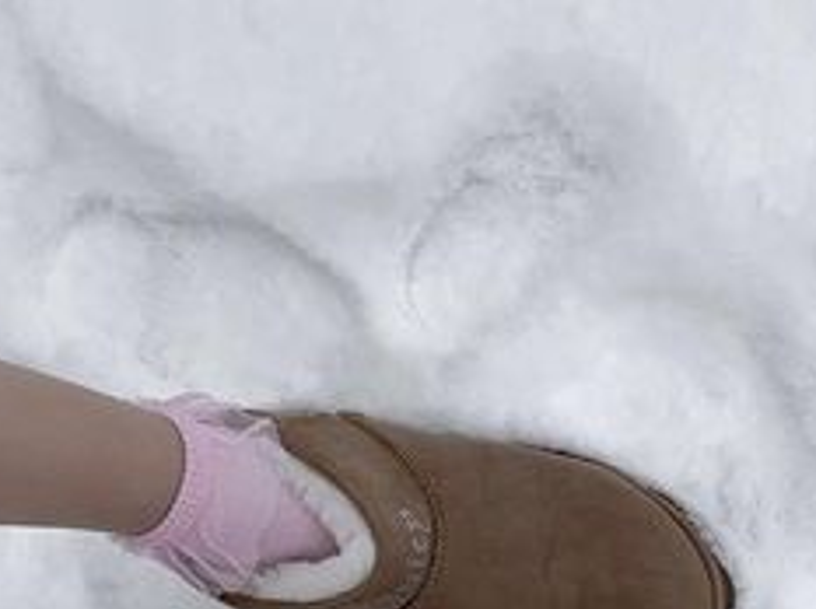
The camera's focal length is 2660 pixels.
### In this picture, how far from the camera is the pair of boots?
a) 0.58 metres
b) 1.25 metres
b

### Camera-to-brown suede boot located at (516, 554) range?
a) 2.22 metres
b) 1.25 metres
b

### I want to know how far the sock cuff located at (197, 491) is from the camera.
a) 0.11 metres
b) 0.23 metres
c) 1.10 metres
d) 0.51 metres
c

